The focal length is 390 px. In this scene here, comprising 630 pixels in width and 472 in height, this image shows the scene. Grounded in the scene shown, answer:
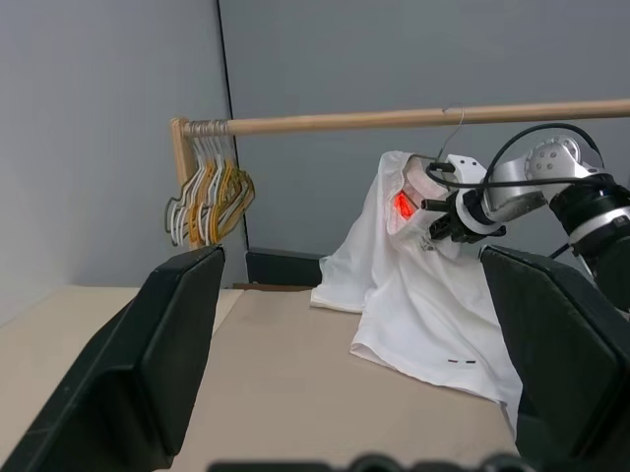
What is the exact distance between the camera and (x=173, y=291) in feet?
0.24

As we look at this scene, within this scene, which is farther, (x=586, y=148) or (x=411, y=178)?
(x=411, y=178)

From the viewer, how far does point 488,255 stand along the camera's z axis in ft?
0.34

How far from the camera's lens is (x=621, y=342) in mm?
60

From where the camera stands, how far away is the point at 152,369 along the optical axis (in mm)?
62

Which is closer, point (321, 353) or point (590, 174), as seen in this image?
point (590, 174)

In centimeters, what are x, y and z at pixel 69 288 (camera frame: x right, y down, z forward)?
(-50.8, 11.1, 79.9)

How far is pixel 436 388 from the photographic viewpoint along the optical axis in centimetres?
46.6

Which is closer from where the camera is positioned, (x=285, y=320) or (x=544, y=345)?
(x=544, y=345)

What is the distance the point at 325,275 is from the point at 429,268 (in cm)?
20.3

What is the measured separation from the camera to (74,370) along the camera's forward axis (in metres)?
0.06

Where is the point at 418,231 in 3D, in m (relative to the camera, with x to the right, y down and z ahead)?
(0.164, -0.006, 0.601)

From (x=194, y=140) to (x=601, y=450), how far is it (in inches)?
28.95

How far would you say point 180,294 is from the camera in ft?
0.24

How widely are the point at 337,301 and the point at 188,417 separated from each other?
0.59 m

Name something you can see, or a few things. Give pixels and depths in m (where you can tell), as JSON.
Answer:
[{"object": "shorts", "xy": [413, 306], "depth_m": 0.617}, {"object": "wire hanger", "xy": [442, 151]}, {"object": "wooden rail", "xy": [393, 119], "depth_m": 0.578}]

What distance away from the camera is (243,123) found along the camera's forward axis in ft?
2.27
